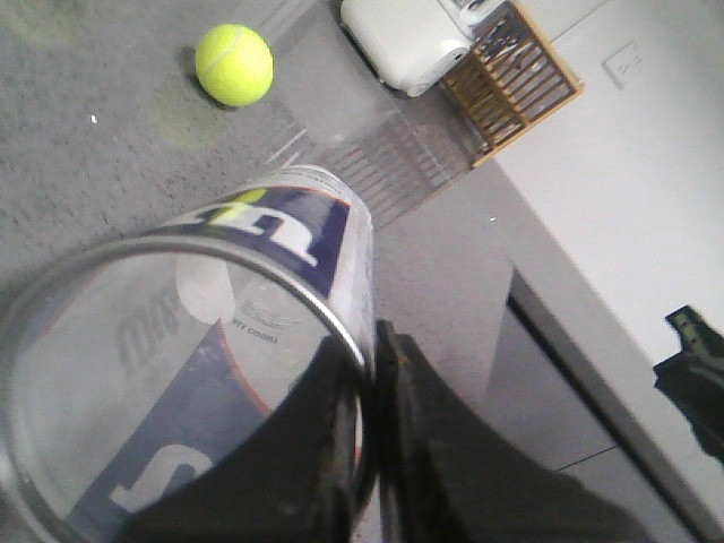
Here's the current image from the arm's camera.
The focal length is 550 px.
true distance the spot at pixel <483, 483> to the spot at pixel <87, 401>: 11.3 centimeters
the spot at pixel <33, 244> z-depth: 27.9 centimeters
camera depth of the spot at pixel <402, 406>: 9.0 centimeters
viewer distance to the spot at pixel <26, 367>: 12.8 centimeters
